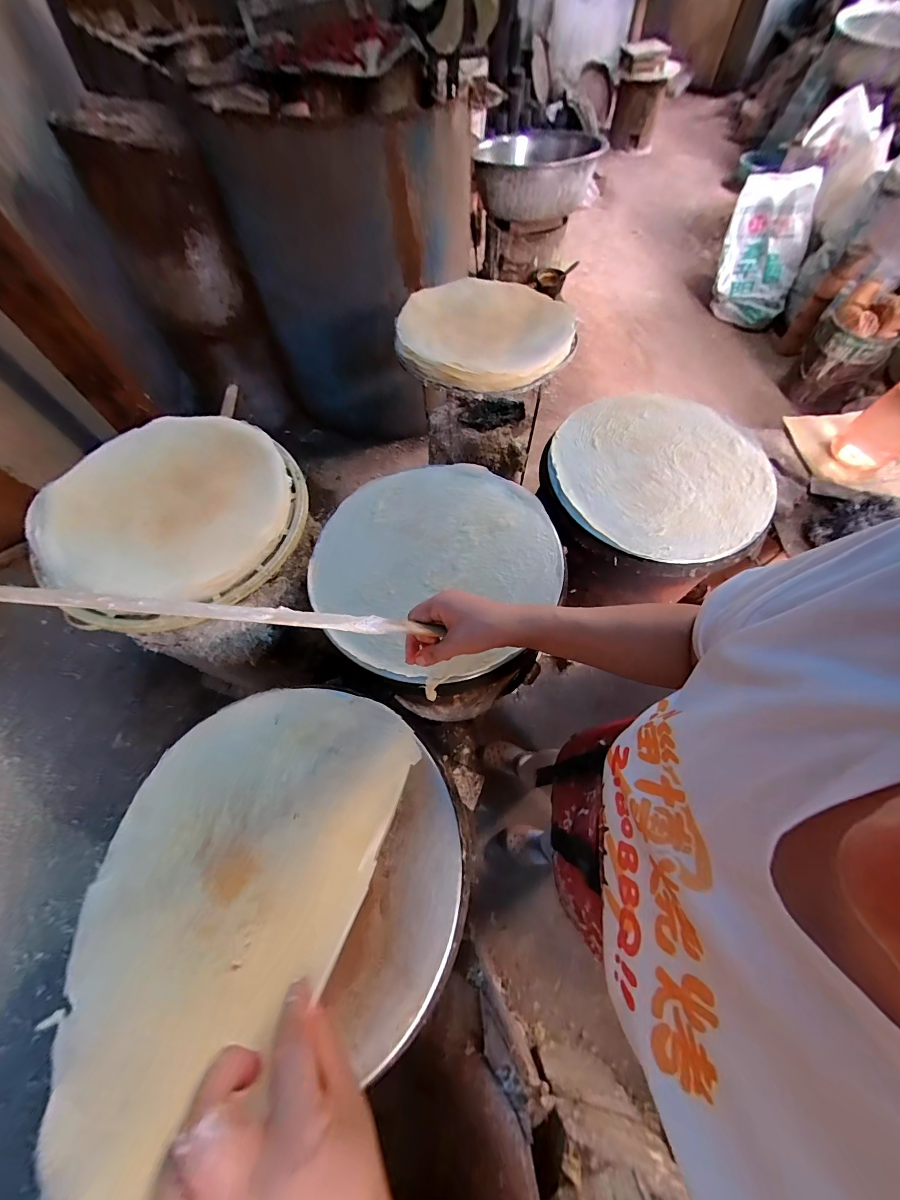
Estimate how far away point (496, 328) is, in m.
0.814
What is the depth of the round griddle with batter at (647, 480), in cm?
67.1
